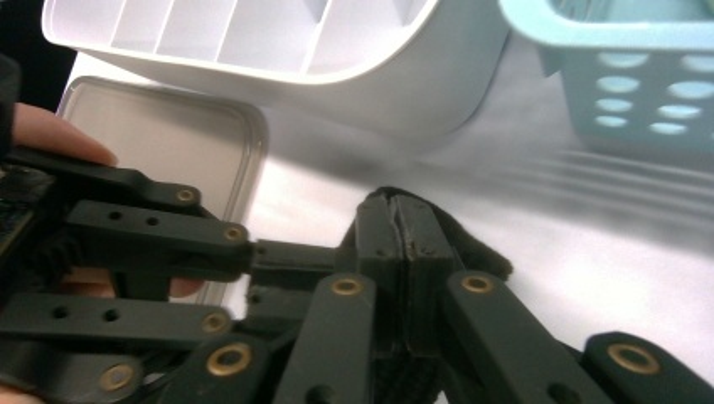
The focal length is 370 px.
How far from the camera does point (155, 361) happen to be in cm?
8.7

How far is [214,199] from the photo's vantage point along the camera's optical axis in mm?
251

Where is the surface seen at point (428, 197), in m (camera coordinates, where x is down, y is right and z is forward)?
(-0.002, 0.034, 0.172)

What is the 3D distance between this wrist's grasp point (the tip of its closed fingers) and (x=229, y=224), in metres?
0.052

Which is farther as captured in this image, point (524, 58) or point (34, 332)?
point (524, 58)

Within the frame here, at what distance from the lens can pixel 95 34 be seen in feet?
0.917

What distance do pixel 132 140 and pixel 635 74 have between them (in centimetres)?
36.0

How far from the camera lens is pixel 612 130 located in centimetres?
12.8

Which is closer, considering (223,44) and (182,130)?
(223,44)

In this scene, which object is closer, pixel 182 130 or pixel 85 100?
pixel 182 130

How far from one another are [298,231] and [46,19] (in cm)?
24.7

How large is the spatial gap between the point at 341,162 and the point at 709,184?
5.93 inches

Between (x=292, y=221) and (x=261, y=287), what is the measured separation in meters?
0.120

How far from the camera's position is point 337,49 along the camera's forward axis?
159 mm

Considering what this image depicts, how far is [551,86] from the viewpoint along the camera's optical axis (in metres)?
0.151

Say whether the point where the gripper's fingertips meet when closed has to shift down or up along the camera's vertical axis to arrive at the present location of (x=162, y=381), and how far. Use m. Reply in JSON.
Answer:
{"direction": "down", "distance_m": 0.035}

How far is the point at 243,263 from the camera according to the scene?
11.9cm

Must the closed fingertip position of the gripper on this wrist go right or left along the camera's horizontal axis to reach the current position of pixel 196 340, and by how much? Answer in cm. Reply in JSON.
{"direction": "left", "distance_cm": 4.8}

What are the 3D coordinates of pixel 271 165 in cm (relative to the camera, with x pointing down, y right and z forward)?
(-2.3, -5.3, 23.0)

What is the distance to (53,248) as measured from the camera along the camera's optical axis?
0.337ft

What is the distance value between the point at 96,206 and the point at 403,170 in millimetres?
125

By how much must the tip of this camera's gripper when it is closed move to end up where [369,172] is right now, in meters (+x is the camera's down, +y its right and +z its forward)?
(-0.022, -0.002, 0.079)

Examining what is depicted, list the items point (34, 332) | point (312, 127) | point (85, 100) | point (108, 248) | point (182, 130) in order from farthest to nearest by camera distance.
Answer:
point (85, 100), point (182, 130), point (312, 127), point (108, 248), point (34, 332)

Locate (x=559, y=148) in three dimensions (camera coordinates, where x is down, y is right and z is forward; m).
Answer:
(-0.021, 0.081, 0.146)

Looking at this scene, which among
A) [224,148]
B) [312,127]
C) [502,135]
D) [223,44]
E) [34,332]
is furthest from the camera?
[224,148]

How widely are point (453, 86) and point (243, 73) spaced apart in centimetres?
7.7

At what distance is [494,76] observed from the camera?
0.164 metres
